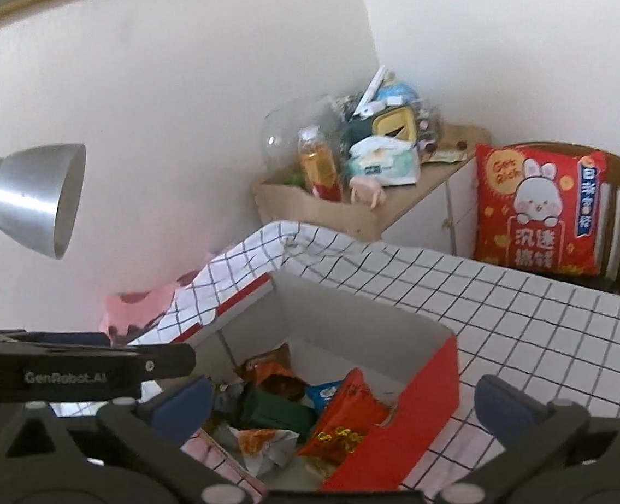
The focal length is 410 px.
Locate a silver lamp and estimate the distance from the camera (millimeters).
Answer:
(21, 198), 357 millimeters

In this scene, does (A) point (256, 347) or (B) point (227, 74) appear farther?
(B) point (227, 74)

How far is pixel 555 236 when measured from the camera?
35.42 inches

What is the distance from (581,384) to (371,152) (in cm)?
67.8

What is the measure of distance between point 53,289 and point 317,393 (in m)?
0.561

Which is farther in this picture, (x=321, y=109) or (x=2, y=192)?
(x=321, y=109)

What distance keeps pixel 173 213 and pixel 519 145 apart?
2.909 ft

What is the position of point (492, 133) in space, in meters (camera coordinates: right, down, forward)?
(0.525, -0.357, 1.069)

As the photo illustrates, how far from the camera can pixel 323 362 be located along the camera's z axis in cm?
51.1

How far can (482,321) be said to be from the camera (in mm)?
497

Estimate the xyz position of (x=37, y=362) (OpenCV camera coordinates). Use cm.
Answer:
(-10.3, 3.8, 12.3)

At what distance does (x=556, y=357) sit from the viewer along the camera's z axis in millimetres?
403

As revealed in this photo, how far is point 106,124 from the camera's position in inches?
27.22

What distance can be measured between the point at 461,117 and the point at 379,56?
13.12 inches

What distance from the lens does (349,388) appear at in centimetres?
36.7

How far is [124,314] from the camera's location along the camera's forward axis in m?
0.708

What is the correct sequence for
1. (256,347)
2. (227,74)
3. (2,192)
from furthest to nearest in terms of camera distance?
(227,74)
(256,347)
(2,192)

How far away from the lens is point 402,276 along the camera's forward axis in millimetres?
638
